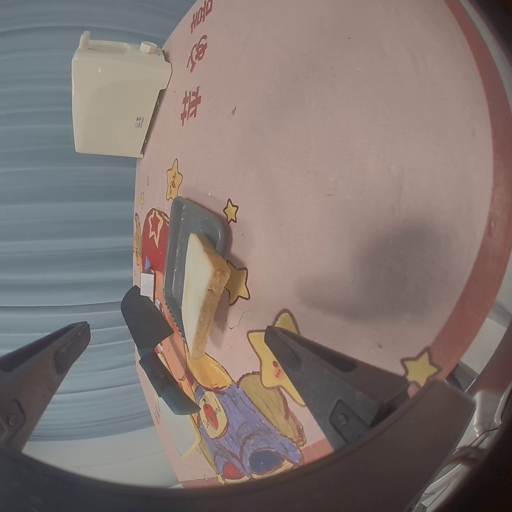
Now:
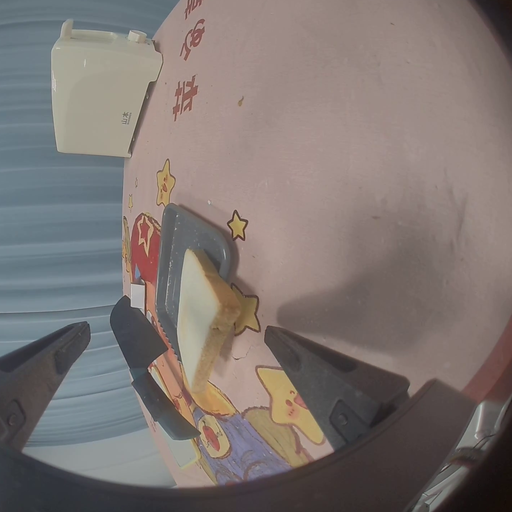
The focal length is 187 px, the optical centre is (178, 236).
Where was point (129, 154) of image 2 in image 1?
[142, 155]
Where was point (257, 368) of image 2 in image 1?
[249, 333]
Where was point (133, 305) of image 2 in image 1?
[142, 293]
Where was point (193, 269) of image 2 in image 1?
[194, 249]
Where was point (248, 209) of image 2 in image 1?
[239, 197]
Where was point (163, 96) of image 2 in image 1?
[172, 103]
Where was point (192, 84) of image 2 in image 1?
[196, 94]
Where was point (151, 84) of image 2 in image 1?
[161, 91]
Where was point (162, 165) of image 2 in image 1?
[171, 164]
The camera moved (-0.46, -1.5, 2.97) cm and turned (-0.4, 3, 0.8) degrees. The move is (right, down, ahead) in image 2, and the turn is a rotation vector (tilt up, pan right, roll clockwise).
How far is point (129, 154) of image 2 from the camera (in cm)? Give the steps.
In image 1: (142, 155)
Lens distortion: too large to triangulate
Depth by eye ≈ 37.8 cm
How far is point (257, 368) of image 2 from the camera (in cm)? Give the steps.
In image 1: (249, 333)
Lens distortion: too large to triangulate
Depth by eye ≈ 10.5 cm
